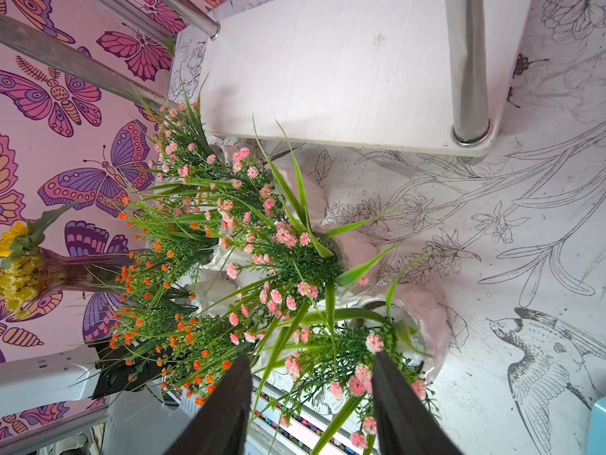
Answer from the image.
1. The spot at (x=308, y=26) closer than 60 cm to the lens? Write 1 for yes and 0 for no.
1
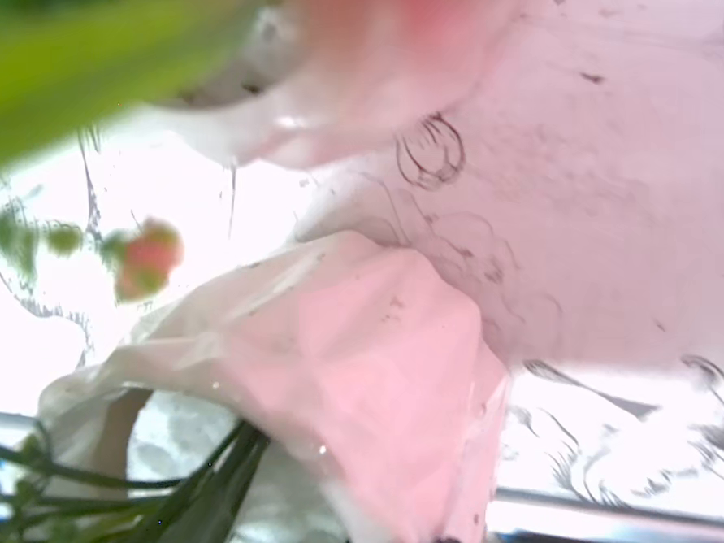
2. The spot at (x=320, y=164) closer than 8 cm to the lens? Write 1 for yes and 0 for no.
0
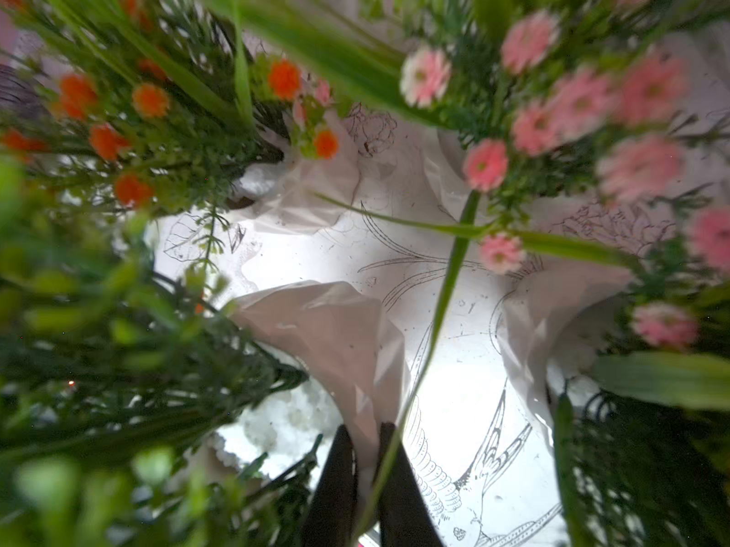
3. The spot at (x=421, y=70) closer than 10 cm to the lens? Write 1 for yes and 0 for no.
1
